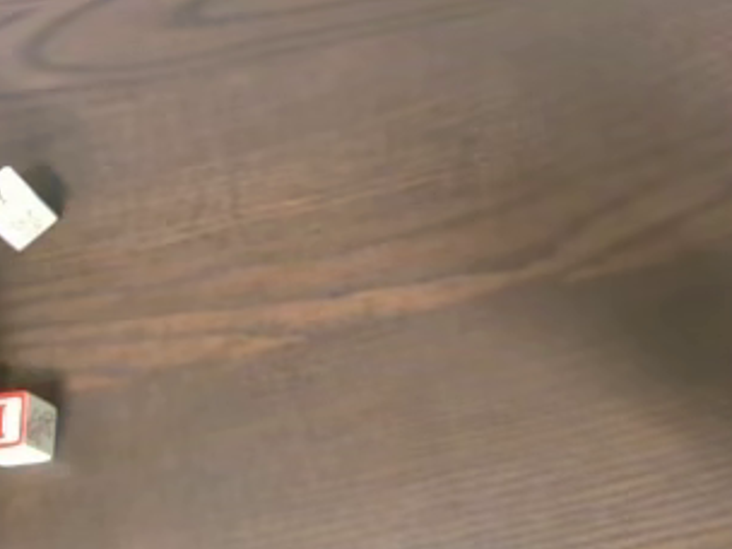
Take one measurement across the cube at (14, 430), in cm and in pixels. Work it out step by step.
Real size ≈ 3.8 cm
Opposite edges: (14, 393), (14, 465)
Size in pixels = 465 - 393 = 72 px
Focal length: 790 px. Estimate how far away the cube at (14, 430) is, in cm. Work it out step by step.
Depth = focal length · real size / size in pixels = 790 · 3.8 / 72 = 41.7 cm
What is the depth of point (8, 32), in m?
0.53
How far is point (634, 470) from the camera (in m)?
0.38
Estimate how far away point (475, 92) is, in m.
0.46
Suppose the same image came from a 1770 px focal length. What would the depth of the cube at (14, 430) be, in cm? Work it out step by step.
Depth = focal length · real size / size in pixels = 1770 · 3.8 / 72 = 93.4 cm
